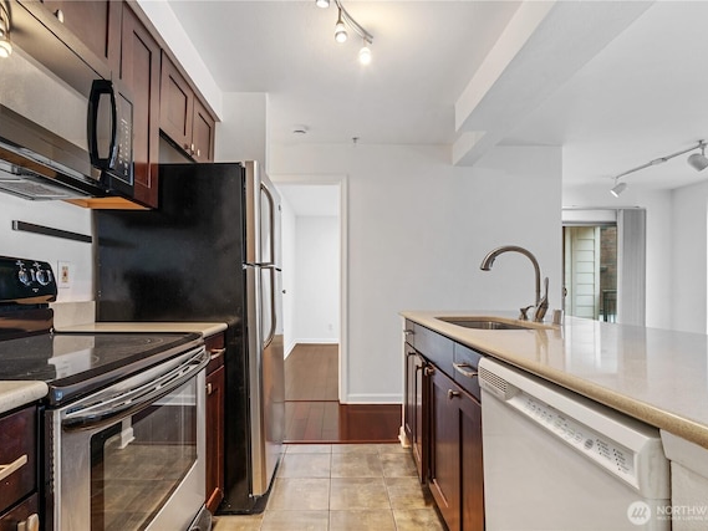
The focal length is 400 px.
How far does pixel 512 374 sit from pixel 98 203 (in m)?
1.68

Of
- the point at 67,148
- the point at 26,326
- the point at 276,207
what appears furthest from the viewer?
the point at 276,207

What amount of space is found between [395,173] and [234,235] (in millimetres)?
2228

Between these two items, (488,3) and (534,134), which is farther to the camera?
(534,134)

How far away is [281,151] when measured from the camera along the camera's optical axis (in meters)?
3.67

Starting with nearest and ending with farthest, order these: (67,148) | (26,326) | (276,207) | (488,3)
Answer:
1. (67,148)
2. (26,326)
3. (488,3)
4. (276,207)

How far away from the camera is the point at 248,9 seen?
182 cm

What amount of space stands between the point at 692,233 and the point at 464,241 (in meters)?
3.57

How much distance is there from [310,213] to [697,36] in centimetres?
532

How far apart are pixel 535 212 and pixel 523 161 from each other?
19.5 inches

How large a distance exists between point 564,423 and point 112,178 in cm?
147

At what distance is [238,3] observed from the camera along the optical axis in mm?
1780

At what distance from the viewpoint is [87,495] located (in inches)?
33.6

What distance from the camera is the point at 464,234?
3779 millimetres

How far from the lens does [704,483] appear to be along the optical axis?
53 centimetres

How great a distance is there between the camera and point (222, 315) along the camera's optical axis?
1.84m

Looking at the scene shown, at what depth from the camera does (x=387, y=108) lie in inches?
116

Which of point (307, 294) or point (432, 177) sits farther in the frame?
point (307, 294)

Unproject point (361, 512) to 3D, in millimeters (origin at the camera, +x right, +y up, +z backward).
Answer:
(33, -1146, -1859)

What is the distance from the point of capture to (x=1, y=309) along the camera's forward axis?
1.25 m

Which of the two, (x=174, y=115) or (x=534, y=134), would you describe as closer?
(x=174, y=115)

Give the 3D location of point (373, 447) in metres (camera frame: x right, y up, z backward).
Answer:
(0.13, -1.18, -2.62)

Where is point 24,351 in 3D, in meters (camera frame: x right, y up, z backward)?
(-0.90, -0.23, -1.07)
